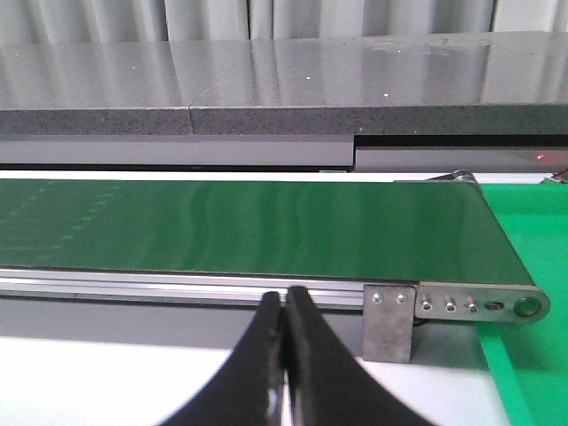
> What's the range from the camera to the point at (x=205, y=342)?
It's 13.3 inches away.
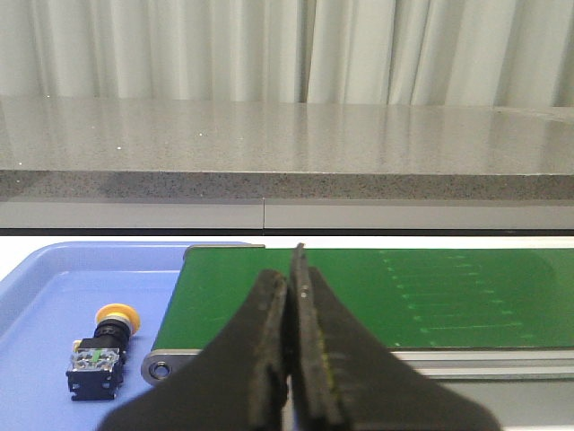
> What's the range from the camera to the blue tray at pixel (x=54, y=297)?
It's 18.2 inches away.
